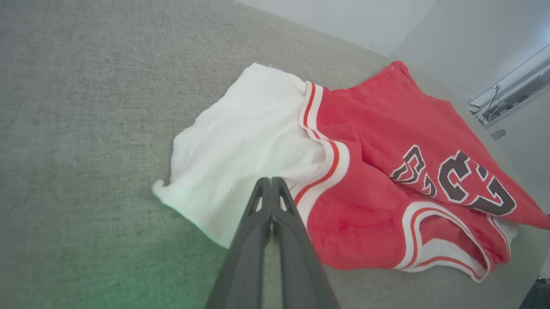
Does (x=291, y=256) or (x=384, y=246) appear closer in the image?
(x=291, y=256)

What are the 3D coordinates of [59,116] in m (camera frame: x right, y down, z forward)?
(-0.119, -0.018, 0.114)

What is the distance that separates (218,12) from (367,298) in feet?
0.987

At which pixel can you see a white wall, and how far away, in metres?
[365,21], 0.556 metres

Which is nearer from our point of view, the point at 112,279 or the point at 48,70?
the point at 112,279

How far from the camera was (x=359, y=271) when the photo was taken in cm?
14.1

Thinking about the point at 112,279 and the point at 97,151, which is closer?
the point at 112,279

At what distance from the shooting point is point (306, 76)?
224 mm

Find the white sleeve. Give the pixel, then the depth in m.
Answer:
[241,145], 0.136 m

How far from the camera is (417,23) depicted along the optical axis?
61.1 centimetres

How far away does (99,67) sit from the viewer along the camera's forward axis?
139mm

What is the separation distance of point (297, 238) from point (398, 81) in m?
0.329

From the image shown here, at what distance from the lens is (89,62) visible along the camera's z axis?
13.8 cm

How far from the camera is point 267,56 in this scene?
8.57 inches

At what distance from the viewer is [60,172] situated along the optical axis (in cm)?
10.2

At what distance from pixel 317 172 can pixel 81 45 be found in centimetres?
18.6

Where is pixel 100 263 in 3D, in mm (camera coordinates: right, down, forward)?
(-77, 51, 92)

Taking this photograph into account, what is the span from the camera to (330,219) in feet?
0.451

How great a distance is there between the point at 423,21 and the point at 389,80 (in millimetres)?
589
